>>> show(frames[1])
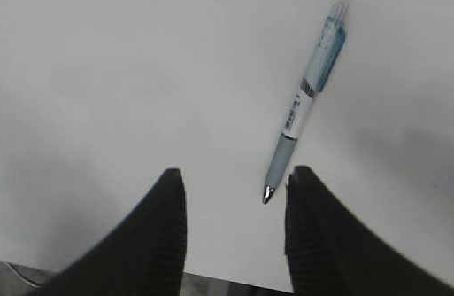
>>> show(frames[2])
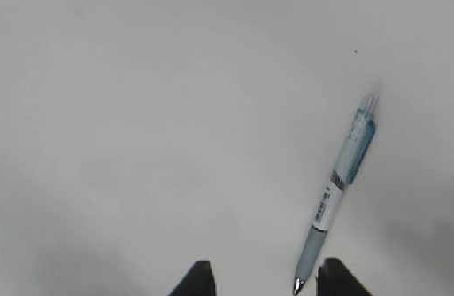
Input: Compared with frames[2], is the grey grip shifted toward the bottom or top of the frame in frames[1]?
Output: Top.
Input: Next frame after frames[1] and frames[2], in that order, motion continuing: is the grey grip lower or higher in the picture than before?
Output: Lower.
